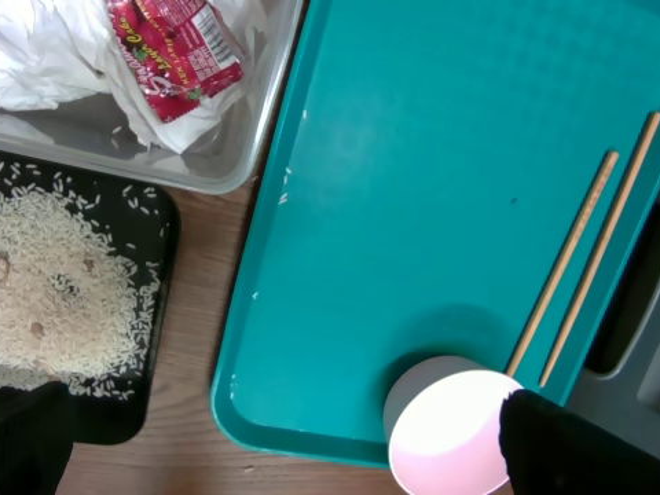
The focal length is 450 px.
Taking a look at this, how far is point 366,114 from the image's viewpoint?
1.051 ft

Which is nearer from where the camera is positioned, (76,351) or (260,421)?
(76,351)

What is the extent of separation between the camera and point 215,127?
278mm

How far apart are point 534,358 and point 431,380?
0.385ft

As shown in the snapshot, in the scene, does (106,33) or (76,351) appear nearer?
(106,33)

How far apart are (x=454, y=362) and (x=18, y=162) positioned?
0.35 metres

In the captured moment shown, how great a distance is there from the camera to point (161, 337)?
1.071ft

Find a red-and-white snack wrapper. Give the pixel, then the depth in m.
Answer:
(172, 50), 0.251 m

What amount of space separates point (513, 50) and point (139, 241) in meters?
0.30

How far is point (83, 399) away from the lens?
317mm

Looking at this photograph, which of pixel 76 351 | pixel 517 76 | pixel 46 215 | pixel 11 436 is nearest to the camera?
pixel 11 436

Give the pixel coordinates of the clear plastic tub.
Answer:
[208, 157]

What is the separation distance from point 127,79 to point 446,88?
21.6 centimetres

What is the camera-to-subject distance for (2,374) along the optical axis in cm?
30.1

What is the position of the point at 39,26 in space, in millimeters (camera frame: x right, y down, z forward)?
(-165, -125, 238)

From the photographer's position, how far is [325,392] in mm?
367

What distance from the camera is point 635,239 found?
1.263 feet

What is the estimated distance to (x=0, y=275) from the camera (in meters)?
0.28

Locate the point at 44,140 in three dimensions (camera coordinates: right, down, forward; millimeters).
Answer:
(-162, -61, 238)
